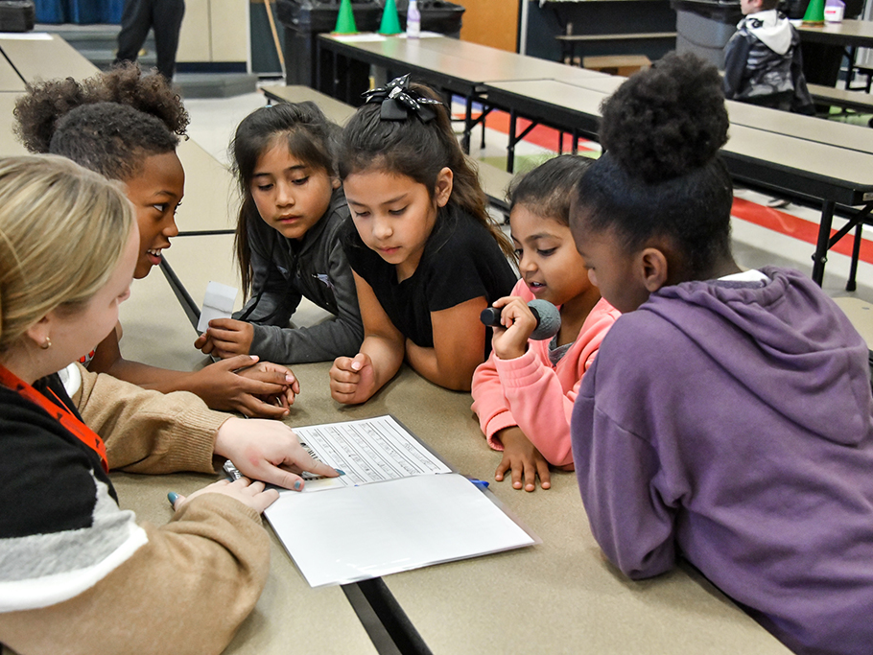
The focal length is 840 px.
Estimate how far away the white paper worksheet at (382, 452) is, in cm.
125.4
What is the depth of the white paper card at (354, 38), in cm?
543.0
